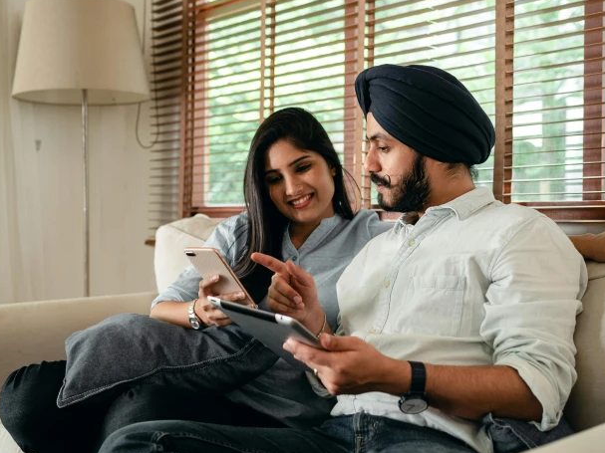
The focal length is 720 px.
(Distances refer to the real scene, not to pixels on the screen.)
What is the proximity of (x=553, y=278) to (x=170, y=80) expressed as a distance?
2.23 m

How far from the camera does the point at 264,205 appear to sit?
1.89 m

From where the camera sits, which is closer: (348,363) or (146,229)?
(348,363)

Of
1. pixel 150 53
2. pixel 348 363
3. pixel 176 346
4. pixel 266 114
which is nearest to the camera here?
pixel 348 363

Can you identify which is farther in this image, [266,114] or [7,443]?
[266,114]

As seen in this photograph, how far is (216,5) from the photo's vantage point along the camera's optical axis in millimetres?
2921

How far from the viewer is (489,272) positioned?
4.32ft

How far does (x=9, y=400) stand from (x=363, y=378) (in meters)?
0.87

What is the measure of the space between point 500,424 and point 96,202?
241 cm

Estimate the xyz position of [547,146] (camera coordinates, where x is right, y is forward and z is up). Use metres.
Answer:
(0.67, 2.00, 0.22)

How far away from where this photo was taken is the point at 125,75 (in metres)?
2.73

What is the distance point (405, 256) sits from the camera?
1479 millimetres

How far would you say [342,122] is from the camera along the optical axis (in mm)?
2546

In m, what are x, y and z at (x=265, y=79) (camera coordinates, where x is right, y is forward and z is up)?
(-0.14, 2.68, 0.55)

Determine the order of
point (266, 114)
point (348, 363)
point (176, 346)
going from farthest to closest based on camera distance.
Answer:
1. point (266, 114)
2. point (176, 346)
3. point (348, 363)

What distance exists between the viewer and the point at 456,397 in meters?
1.16

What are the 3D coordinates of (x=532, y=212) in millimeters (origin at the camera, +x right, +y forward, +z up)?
(433, 1367, 26)

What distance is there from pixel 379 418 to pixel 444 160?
0.54 m

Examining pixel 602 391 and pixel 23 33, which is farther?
pixel 23 33

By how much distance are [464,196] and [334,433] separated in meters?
0.53

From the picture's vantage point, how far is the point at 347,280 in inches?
64.1

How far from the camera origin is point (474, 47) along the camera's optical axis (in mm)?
2157

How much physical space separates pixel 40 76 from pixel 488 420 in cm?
209
